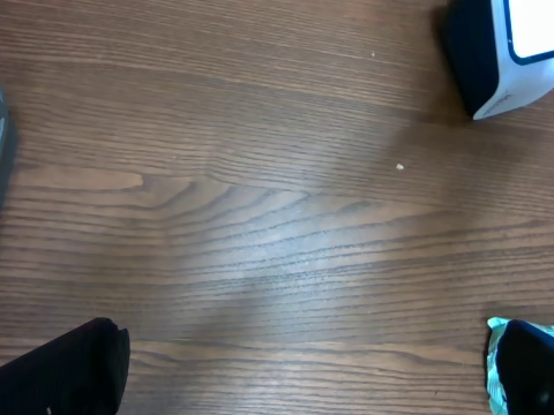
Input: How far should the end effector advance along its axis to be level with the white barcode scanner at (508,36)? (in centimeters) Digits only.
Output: 26.2
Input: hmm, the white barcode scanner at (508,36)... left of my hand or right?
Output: right
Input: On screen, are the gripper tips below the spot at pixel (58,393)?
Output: no
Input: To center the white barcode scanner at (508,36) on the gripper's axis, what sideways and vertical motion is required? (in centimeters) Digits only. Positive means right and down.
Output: (16.9, -6.6)
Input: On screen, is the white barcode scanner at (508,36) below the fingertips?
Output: no
